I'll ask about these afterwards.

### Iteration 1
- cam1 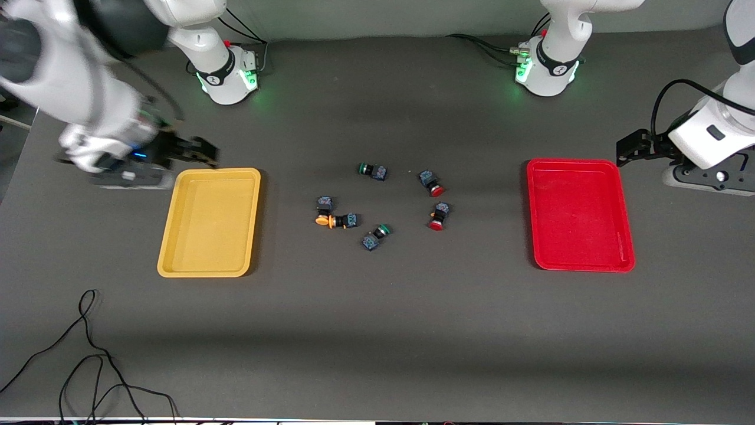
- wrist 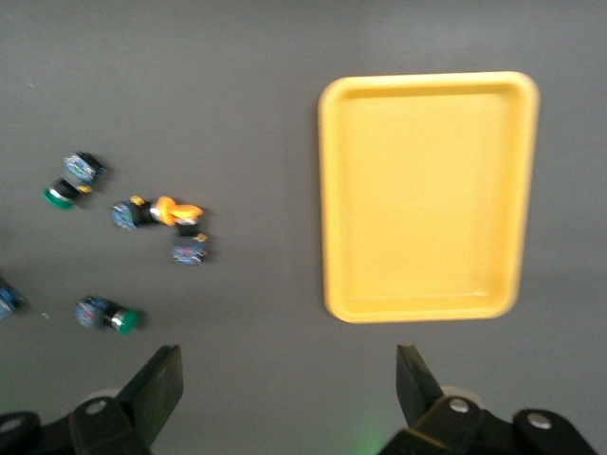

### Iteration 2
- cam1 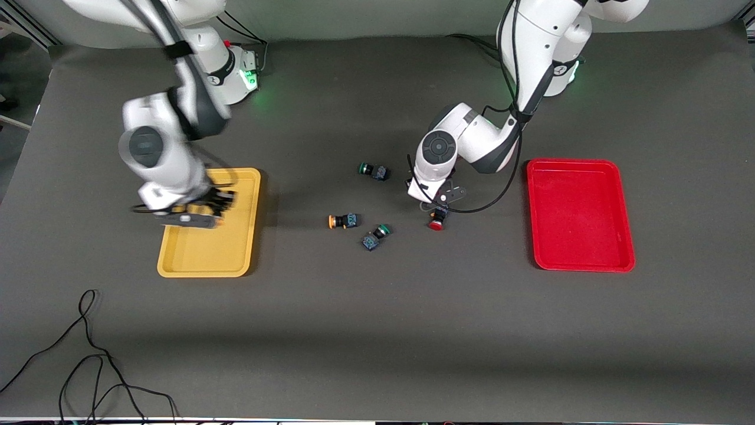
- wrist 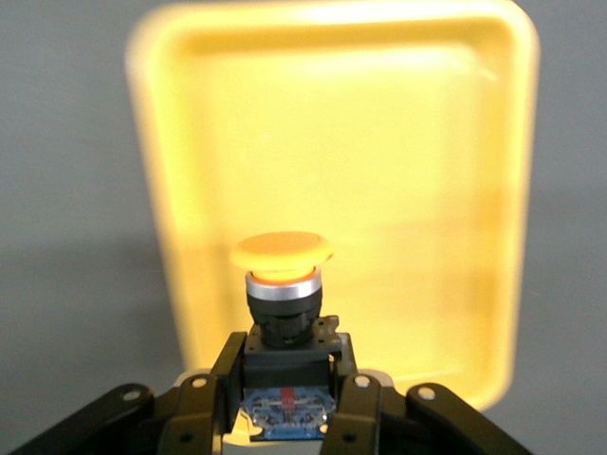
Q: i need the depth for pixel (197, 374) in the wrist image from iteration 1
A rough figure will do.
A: approx. 0.59m
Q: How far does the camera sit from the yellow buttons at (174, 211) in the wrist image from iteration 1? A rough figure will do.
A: approx. 0.50m
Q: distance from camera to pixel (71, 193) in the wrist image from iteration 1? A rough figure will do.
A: approx. 0.50m
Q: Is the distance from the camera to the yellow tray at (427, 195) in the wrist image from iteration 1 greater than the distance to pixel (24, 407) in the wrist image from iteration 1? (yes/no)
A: no
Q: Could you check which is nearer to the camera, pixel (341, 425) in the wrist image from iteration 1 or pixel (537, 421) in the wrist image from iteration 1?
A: pixel (537, 421) in the wrist image from iteration 1
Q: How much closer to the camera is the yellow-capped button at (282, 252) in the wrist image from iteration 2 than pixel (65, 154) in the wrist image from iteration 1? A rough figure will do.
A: 0.36m
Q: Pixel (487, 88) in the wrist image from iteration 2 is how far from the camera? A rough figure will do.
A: approx. 0.28m
